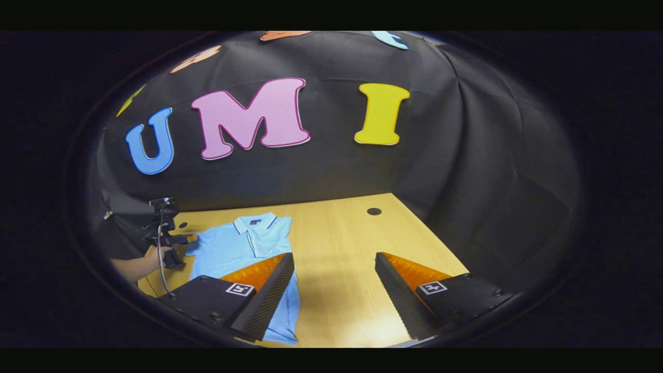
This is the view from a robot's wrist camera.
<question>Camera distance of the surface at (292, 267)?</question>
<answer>143 millimeters</answer>
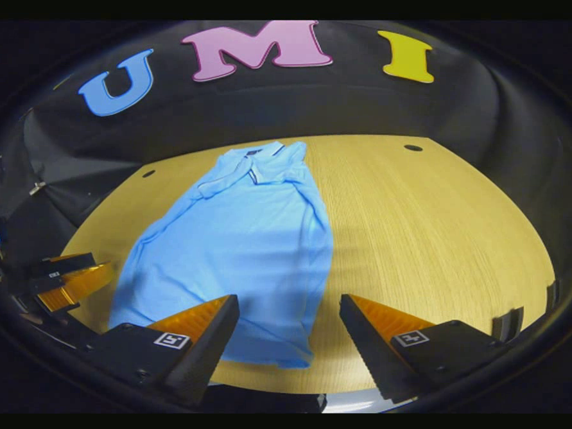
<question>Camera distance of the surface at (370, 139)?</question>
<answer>544 millimeters</answer>
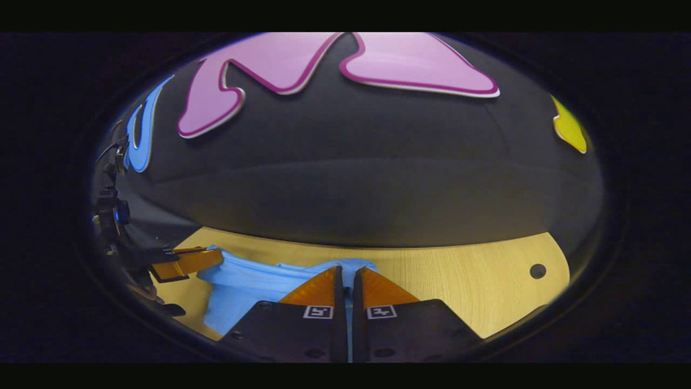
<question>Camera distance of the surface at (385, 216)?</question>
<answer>244 millimeters</answer>
